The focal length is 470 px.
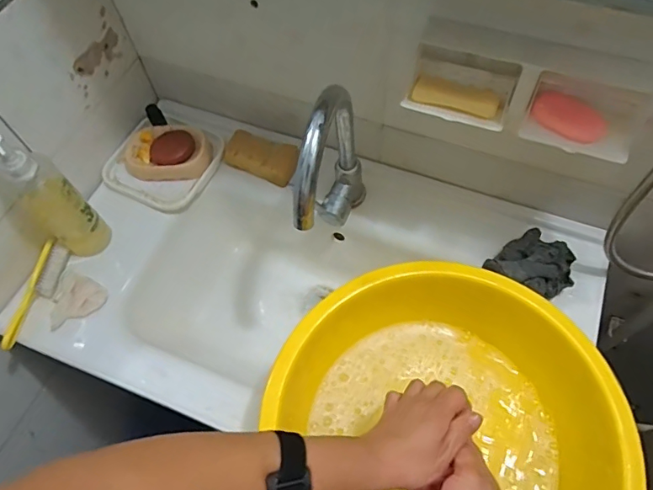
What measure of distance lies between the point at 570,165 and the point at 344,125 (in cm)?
31.7

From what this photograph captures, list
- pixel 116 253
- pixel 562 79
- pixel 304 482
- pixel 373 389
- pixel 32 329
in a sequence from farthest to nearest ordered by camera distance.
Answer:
pixel 116 253, pixel 32 329, pixel 373 389, pixel 562 79, pixel 304 482

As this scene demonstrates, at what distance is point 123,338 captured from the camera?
0.726 meters

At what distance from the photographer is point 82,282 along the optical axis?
0.708 m

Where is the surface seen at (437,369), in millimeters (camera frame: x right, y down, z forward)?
(147, 163, 615)

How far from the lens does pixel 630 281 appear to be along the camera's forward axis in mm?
812

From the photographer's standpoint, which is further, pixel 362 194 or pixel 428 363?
pixel 362 194

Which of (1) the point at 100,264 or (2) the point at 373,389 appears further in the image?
(1) the point at 100,264

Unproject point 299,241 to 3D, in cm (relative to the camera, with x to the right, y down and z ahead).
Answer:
(-4.7, -0.7, 82.2)

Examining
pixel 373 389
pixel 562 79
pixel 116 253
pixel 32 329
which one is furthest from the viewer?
pixel 116 253

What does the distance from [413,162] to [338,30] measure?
0.779ft

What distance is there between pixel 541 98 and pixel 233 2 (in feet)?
1.344

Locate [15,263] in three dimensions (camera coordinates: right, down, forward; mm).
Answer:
(-453, 28, 703)

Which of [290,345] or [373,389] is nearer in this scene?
[290,345]

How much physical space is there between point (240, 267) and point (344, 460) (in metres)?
0.501

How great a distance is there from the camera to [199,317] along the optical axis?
801 mm

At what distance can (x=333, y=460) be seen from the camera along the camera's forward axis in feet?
1.248

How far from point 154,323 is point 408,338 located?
0.410 m

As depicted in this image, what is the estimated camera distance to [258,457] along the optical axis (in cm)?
36.4

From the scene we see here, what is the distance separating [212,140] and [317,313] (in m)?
0.436

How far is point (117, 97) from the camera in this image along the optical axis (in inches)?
31.04

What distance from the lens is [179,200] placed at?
0.778 metres

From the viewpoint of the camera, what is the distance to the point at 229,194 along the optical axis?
81.9 cm
